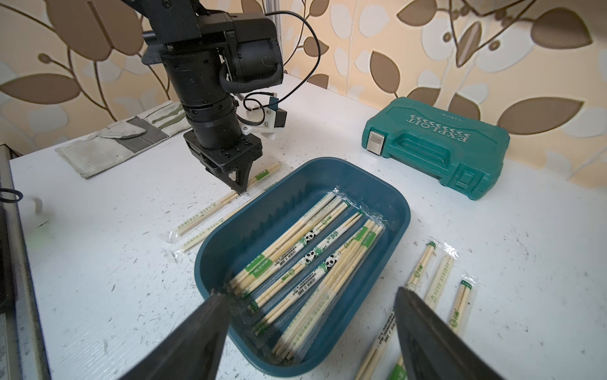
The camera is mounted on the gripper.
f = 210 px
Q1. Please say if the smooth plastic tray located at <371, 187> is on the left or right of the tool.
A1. The answer is right.

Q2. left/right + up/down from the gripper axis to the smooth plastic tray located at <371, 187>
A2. It's 9.5 centimeters right and 5.6 centimeters down.

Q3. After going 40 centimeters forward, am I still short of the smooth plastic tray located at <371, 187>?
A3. no

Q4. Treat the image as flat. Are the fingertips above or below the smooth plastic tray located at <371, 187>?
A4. The fingertips appear below the smooth plastic tray located at <371, 187> in the image.

